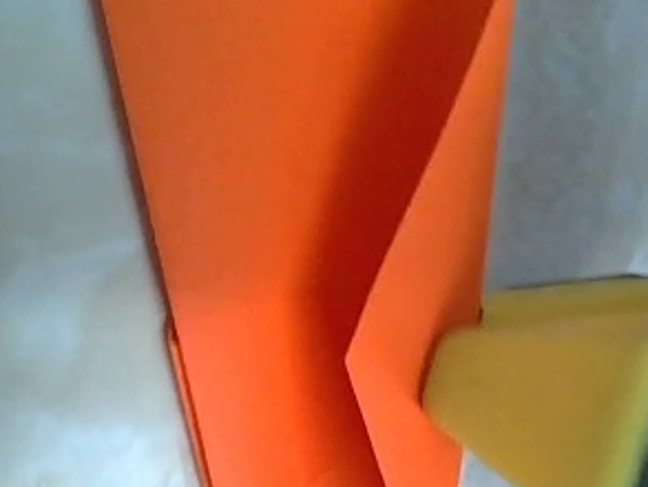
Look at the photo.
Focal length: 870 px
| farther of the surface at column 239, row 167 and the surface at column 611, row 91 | surface at column 611, row 91 |
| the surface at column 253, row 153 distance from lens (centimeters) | 12.8 |
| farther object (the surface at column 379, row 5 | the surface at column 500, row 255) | surface at column 500, row 255 |
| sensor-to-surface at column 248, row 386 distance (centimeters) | 13.6 |
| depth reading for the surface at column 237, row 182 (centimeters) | 12.7 |
